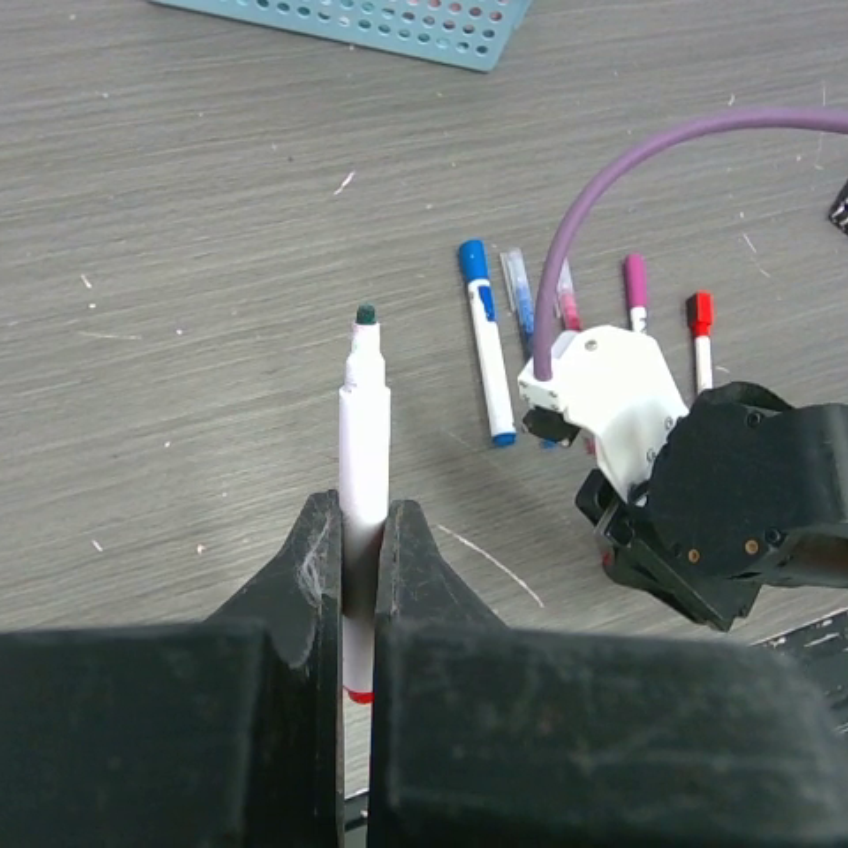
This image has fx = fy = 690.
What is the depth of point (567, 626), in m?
0.414
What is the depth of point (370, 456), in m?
0.121
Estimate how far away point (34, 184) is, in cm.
44.7
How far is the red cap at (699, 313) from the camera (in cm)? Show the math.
Actual size ≈ 3.1 cm
Opposite edges: (699, 292), (699, 336)
Size in the image = 336 − 292 = 44 px
Distance from the camera = focal length × actual size ÷ size in the image = 690 × 3.1 ÷ 44 = 48.6 cm
